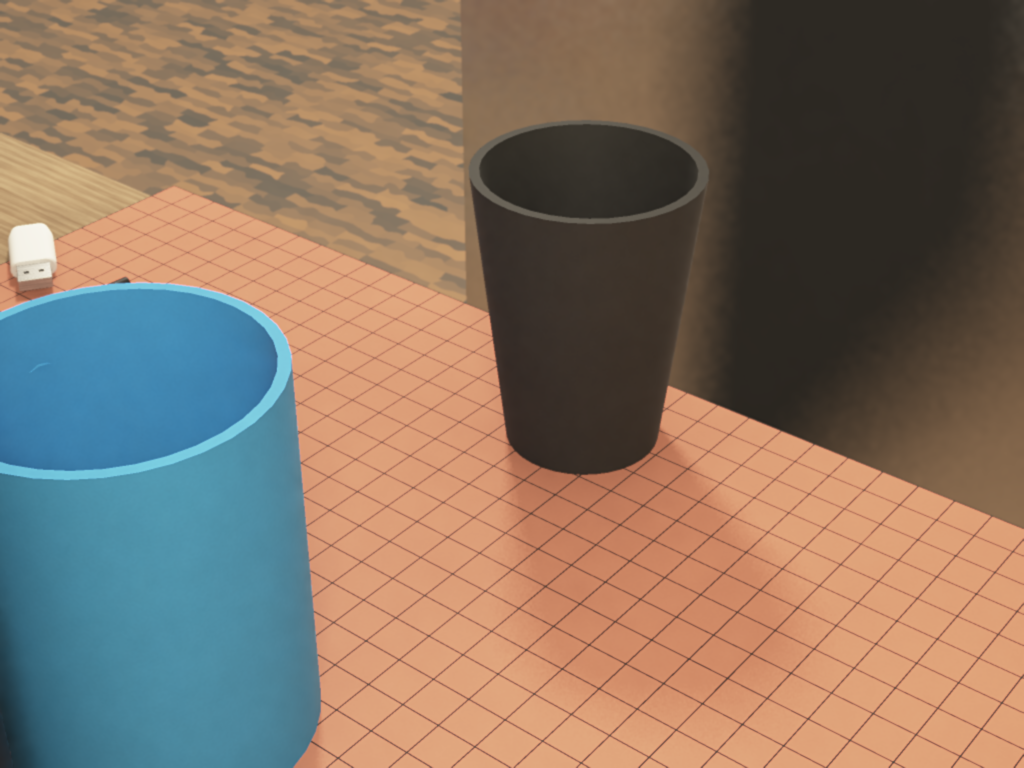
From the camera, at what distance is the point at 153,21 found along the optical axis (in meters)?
2.95

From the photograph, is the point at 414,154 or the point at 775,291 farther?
the point at 414,154

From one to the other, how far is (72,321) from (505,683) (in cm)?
14.1

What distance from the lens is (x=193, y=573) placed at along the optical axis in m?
0.35

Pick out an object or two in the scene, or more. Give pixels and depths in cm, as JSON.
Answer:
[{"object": "cup", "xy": [586, 283], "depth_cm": 45.4}]

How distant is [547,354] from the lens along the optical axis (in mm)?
473

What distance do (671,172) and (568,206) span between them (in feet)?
0.12

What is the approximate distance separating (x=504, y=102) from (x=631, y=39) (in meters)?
0.11

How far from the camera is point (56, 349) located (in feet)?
1.29

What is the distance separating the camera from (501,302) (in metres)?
0.47

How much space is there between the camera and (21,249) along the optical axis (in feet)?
1.99

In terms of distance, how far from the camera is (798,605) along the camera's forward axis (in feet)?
1.47

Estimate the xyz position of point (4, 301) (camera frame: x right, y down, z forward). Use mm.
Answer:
(-181, -29, 589)

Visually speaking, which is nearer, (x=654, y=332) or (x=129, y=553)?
(x=129, y=553)

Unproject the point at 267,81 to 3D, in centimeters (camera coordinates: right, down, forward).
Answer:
(-40.3, -49.8, 271.3)

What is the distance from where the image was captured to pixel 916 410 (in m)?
0.91

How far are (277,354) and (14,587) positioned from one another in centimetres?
7.4

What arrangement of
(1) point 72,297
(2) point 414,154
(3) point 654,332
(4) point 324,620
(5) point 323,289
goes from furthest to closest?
1. (2) point 414,154
2. (5) point 323,289
3. (3) point 654,332
4. (4) point 324,620
5. (1) point 72,297
